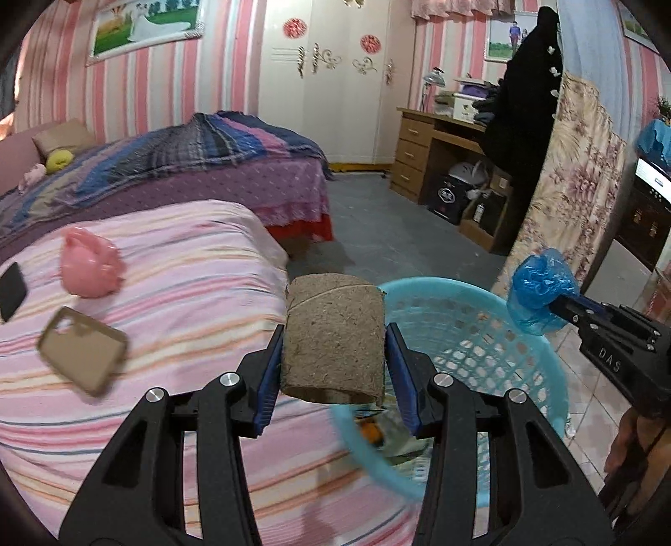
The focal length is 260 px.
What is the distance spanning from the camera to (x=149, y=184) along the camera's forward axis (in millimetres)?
649

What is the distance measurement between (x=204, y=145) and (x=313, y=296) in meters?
0.957

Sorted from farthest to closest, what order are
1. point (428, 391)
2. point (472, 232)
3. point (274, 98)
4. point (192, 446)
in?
1. point (274, 98)
2. point (472, 232)
3. point (192, 446)
4. point (428, 391)

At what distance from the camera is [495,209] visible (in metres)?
1.348

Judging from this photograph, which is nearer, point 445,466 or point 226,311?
point 445,466

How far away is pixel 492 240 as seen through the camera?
1.386m

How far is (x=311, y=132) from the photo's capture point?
211.0cm

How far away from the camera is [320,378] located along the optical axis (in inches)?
3.53

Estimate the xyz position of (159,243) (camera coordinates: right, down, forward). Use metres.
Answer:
(-0.246, -0.033, 0.300)

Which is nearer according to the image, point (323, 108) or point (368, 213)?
point (368, 213)

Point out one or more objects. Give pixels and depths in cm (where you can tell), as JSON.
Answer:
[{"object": "pink toy", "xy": [90, 267]}, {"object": "bed", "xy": [189, 261], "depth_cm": 27.6}, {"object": "cardboard roll", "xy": [334, 336], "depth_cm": 10.2}, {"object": "basket", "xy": [524, 336]}]

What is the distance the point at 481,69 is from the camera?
1.462m

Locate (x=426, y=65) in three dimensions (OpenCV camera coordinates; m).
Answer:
(0.935, -2.069, 1.938)

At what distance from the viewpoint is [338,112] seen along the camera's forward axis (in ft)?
6.865

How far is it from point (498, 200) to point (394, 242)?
0.710 metres

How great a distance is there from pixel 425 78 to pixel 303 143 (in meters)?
1.538

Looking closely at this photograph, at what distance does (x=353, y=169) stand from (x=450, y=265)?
1.631 meters

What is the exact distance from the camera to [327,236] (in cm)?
104.8
